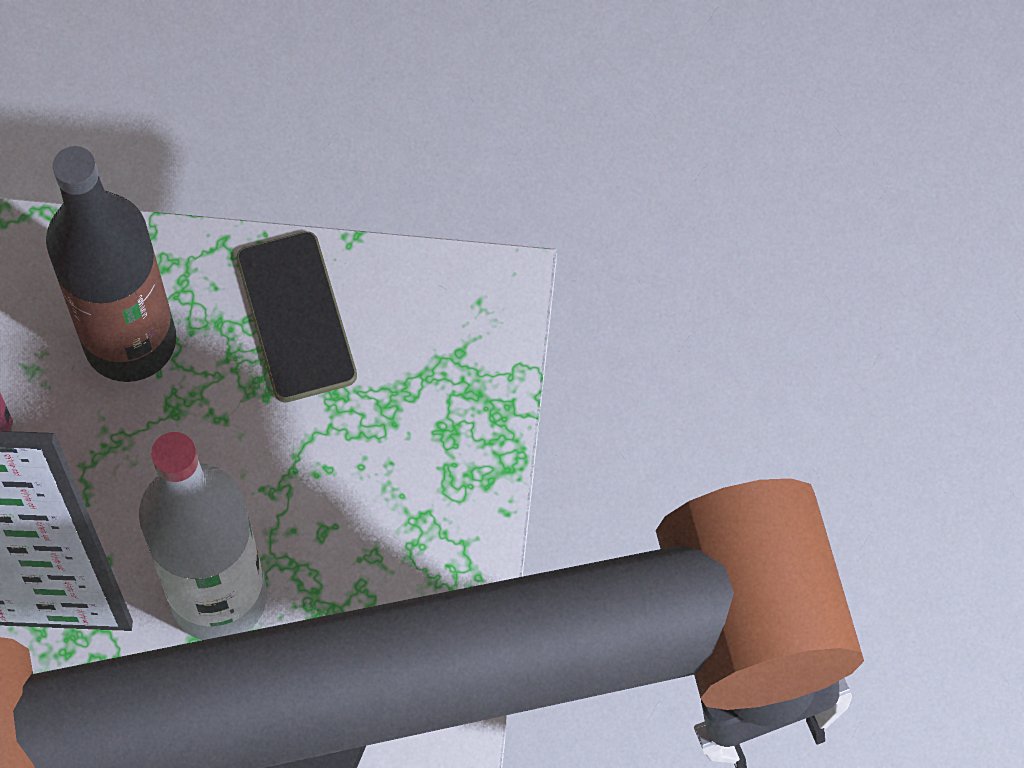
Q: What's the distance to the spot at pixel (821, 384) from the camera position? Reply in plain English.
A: Along the camera's viewing axis, the spot at pixel (821, 384) is 2.87 meters out.
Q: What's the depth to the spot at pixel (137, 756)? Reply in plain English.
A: In camera coordinates, the spot at pixel (137, 756) has a depth of 1.46 meters.
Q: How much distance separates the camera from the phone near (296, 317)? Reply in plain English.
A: Seen from the camera, the phone near (296, 317) lies at a depth of 2.19 meters.
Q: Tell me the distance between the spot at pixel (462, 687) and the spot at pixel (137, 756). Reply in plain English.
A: The 3D distance between the spot at pixel (462, 687) and the spot at pixel (137, 756) comes to 0.19 meters.
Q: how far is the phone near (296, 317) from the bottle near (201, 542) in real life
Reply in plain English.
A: The estimated distance from the phone near (296, 317) to the bottle near (201, 542) is 0.33 meters.
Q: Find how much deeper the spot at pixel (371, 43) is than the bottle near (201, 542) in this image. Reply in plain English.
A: The range offset of the spot at pixel (371, 43) beyond the bottle near (201, 542) is 1.13 meters.
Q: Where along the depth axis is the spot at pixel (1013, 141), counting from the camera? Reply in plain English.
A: From where the picture was taken, the spot at pixel (1013, 141) is about 2.99 meters away.
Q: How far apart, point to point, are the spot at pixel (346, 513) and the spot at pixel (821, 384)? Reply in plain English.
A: The real-world distance between the spot at pixel (346, 513) and the spot at pixel (821, 384) is approximately 0.88 meters.
